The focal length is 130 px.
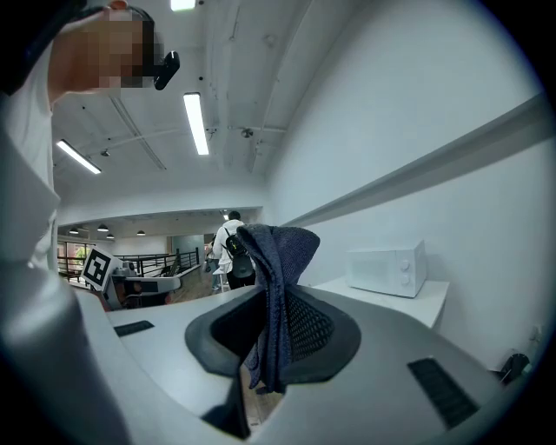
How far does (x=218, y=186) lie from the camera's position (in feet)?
10.81

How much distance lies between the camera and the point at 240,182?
3492 millimetres

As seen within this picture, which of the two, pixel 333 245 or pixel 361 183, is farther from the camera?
pixel 333 245

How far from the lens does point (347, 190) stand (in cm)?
110.8

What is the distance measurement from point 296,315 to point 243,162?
3802 mm

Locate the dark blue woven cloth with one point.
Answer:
(278, 253)

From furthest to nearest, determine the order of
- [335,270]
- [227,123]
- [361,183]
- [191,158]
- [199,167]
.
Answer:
[199,167]
[191,158]
[227,123]
[335,270]
[361,183]

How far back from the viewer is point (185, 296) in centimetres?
269.0

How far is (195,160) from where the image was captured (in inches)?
116.62

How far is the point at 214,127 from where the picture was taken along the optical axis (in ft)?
6.31

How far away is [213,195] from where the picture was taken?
3.22 m

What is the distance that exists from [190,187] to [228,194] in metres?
1.04

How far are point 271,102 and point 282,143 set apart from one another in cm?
93.9

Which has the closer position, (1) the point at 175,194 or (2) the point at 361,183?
(2) the point at 361,183

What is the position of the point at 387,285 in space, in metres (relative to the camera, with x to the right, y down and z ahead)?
(0.608, 0.366, 0.559)

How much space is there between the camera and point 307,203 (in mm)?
1798

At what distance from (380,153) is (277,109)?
1.81m

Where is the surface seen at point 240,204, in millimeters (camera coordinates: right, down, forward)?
(-989, -400, 3397)
